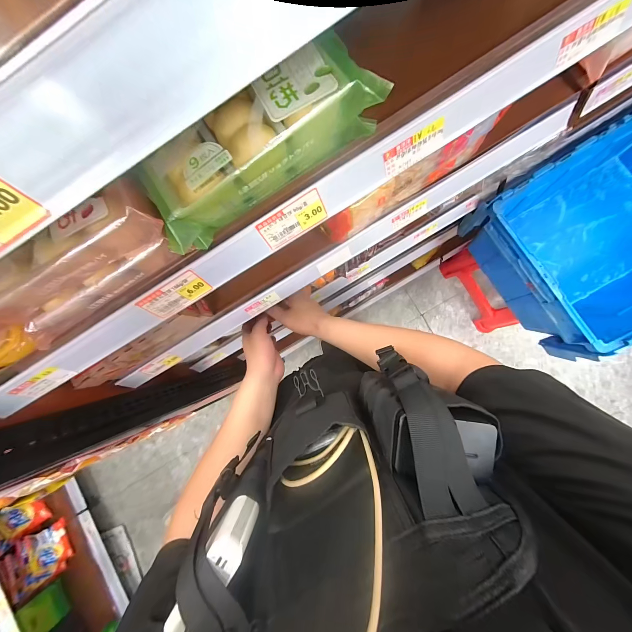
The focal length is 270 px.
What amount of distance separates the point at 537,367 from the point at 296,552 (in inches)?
58.45

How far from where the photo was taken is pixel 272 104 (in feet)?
0.589

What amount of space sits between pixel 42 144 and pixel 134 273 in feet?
0.493

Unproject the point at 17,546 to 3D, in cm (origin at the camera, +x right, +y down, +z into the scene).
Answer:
(-150.0, 115.8, 137.1)

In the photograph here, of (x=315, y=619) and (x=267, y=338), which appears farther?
(x=267, y=338)

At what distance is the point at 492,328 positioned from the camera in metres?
1.300

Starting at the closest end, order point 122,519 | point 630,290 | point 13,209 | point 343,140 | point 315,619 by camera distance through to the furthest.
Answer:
point 13,209 < point 315,619 < point 343,140 < point 630,290 < point 122,519

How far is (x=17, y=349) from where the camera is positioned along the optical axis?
25.3 centimetres

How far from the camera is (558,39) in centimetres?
24.0

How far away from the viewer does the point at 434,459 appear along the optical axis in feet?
0.593

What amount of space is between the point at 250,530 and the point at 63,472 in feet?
1.211

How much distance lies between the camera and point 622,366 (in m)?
1.246

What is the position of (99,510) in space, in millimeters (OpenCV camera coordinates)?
(-1229, 1103, 1549)

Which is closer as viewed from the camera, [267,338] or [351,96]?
[351,96]

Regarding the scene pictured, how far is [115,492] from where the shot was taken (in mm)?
1609

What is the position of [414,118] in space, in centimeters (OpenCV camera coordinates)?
(8.8, -17.8, 24.6)

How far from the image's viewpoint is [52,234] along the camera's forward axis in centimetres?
19.5

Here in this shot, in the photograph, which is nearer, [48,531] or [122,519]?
[48,531]

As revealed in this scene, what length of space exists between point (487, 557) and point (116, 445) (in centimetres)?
57.2

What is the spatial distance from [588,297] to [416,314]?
644 mm

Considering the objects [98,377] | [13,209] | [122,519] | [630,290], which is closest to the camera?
[13,209]

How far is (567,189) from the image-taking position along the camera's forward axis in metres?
0.863

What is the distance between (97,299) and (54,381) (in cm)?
15.4
